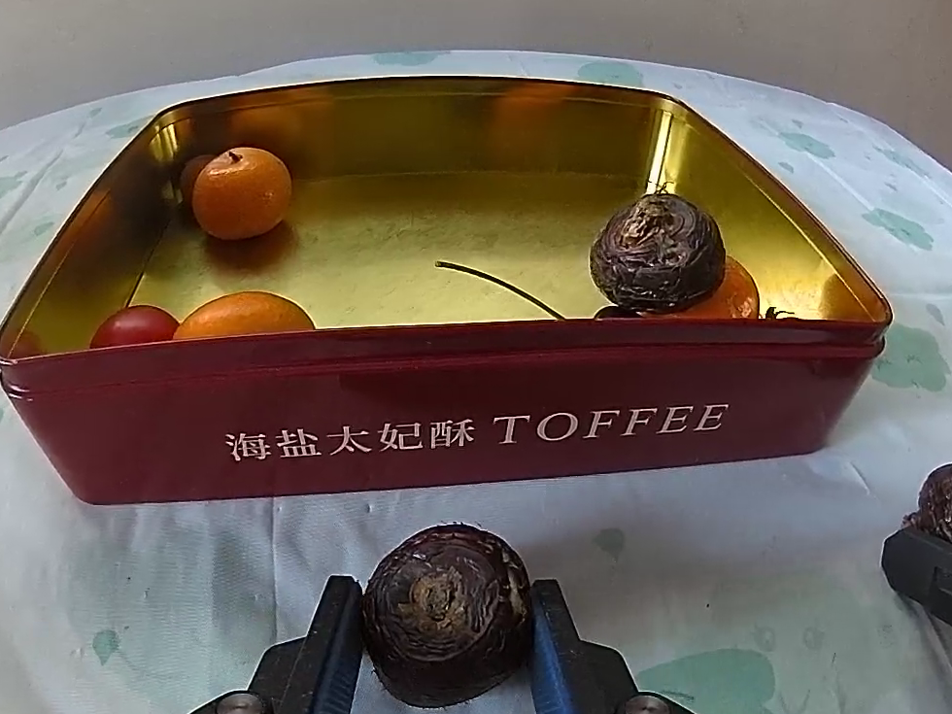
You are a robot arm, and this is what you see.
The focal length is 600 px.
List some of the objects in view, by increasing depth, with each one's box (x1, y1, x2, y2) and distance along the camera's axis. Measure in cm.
- small orange fruit: [176, 291, 315, 339], 14.3 cm
- red cherry tomato: [90, 306, 179, 349], 15.1 cm
- small orange fruit: [657, 256, 760, 320], 15.9 cm
- small orange fruit: [188, 147, 292, 240], 20.7 cm

